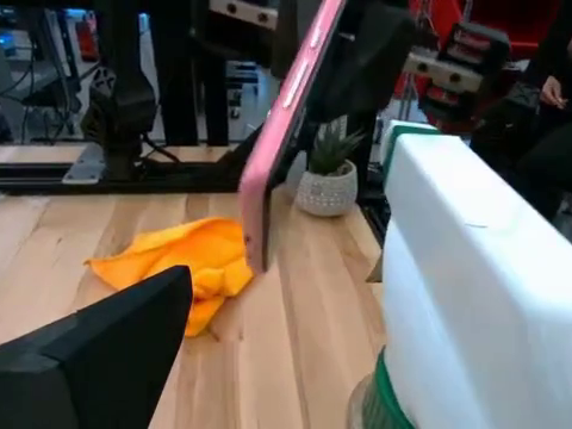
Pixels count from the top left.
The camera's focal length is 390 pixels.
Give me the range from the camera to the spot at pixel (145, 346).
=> 82 millimeters
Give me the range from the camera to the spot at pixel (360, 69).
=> 203 millimeters
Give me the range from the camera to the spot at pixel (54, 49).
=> 2635 millimeters
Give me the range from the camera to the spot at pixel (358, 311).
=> 424 millimeters
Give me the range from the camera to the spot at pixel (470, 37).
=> 214 millimeters
